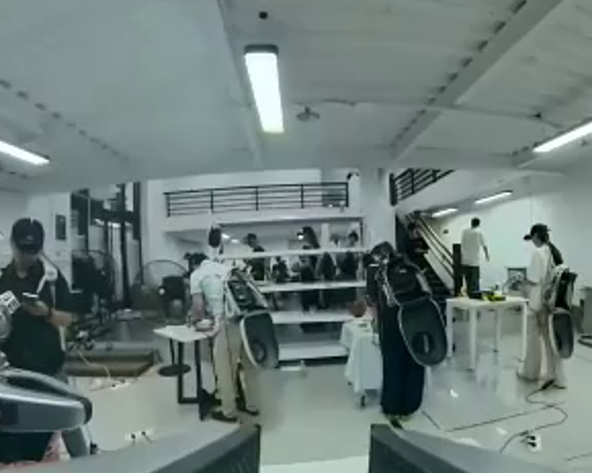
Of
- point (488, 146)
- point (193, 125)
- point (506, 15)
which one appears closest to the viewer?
point (506, 15)

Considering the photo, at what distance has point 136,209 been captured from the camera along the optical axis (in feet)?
15.80

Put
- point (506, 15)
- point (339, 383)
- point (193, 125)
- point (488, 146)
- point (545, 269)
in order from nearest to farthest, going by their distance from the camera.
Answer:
1. point (506, 15)
2. point (545, 269)
3. point (339, 383)
4. point (193, 125)
5. point (488, 146)

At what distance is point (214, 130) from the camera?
11.878 ft

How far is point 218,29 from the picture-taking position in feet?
5.60

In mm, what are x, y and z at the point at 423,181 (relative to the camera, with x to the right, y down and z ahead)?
(2011, -921, 4719)

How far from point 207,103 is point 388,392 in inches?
123.05

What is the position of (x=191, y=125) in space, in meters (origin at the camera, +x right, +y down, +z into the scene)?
(-1.194, -1.273, 3.450)

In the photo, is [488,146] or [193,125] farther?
[488,146]

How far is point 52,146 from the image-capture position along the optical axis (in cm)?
315.1

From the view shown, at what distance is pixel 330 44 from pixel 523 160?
11.927 feet

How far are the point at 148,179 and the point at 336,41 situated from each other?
10.489ft

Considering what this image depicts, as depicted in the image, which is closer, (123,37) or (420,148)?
(123,37)

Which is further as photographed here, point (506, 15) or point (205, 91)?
point (205, 91)

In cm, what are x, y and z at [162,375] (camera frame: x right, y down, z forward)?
(-168.5, 168.2, 347.1)

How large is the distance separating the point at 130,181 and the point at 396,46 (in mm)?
3793

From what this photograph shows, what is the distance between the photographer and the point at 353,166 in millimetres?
4261

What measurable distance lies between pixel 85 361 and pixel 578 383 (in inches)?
232.20

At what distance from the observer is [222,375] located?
2228mm

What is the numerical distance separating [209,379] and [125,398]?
91.8 centimetres

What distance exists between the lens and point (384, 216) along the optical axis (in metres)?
4.17

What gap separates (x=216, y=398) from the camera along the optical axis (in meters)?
2.56

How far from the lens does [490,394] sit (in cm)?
228.7
